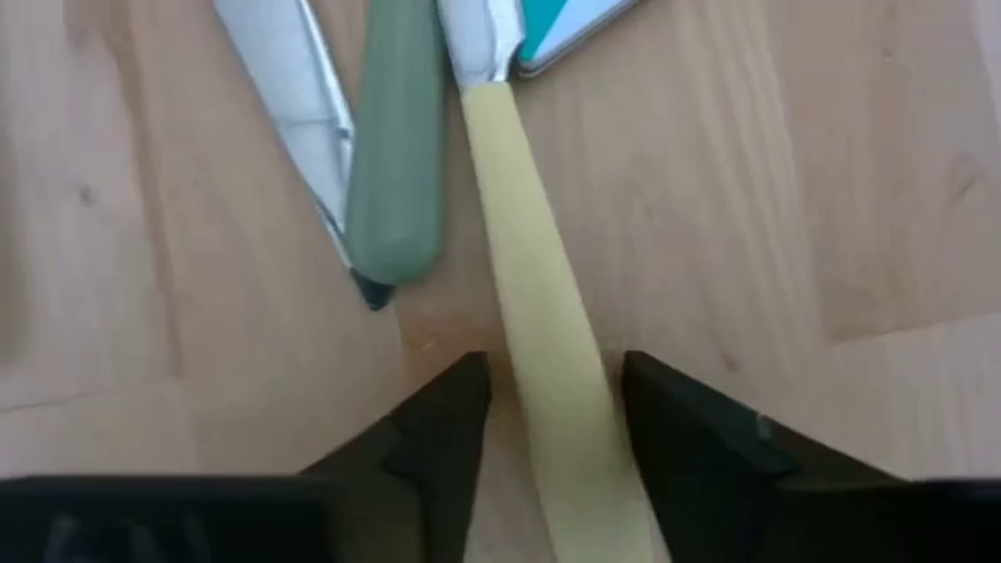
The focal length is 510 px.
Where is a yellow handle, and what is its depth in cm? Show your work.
Location: (538, 376)
Edges: (506, 339), (586, 318)
Apparent size = √((586 - 506)² + (339 - 318)²) = 83 px
True size ≈ 1.3 cm
Depth = focal length × true size / apparent size = 510 × 1.3 / 83 = 8.0 cm
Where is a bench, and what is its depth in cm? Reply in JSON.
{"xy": [735, 204], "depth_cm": 8.6}
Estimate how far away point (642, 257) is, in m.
0.085
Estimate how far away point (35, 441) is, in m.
0.079
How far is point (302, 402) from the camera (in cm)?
8.2
